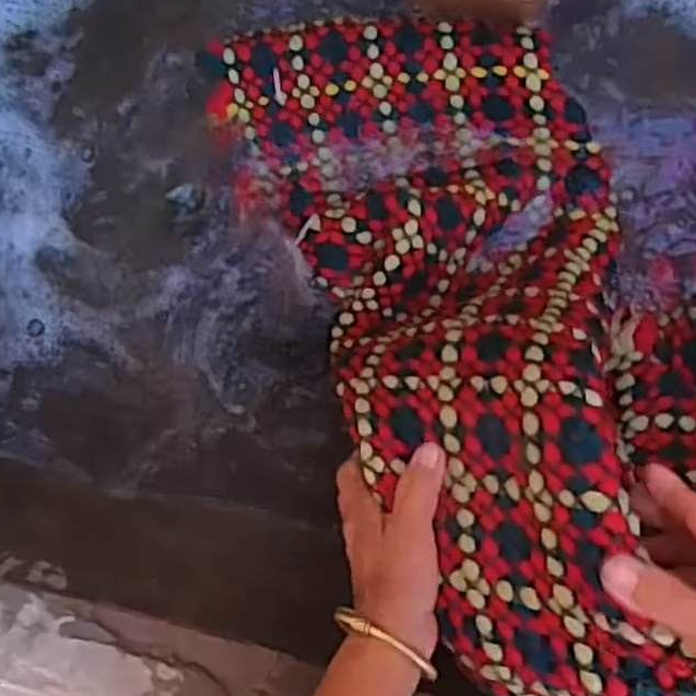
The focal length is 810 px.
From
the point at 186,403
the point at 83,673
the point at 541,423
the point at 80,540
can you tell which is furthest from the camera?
the point at 186,403

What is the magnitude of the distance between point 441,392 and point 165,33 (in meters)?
0.362

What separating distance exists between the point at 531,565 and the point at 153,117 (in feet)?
1.412

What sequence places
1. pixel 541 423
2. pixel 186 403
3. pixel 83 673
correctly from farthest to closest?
pixel 186 403 → pixel 83 673 → pixel 541 423

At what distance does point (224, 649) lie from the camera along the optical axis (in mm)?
516

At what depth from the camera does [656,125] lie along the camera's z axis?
602 mm

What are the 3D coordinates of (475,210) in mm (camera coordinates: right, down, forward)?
(96, -103, 604)

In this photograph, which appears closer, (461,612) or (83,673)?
(461,612)

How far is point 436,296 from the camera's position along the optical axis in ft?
2.051

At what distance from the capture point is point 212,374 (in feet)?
2.112

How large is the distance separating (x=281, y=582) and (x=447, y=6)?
440 millimetres

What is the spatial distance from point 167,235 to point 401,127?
20.4 centimetres

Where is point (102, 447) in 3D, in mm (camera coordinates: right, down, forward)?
(-201, 81, 659)

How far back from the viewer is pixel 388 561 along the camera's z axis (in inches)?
17.90

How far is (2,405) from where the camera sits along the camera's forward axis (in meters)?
0.667

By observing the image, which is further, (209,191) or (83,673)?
(209,191)

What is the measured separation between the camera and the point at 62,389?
66.2 centimetres

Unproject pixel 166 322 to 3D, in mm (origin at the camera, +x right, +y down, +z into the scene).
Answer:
(-146, -20, 646)

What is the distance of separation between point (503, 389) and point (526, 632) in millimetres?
130

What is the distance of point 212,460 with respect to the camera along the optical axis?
66.6cm

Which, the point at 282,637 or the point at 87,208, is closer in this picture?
the point at 282,637

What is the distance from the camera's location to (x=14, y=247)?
0.637 metres

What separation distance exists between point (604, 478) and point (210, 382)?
335 mm
